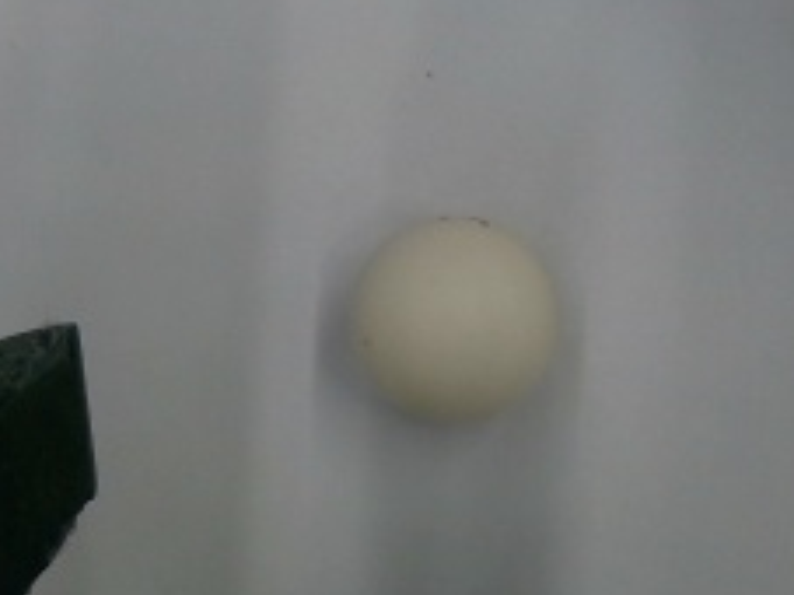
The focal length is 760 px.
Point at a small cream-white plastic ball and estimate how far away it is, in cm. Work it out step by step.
Location: (456, 316)
Opposite edges: (363, 381), (540, 262)
Span in pixels = √((540 - 363)² + (381 - 262)²) = 213 px
True span ≈ 4.0 cm
Depth = focal length · true span / span in pixels = 760 · 4.0 / 213 = 14.3 cm
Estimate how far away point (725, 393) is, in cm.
16.4
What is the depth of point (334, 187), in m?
0.177
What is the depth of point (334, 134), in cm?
17.7
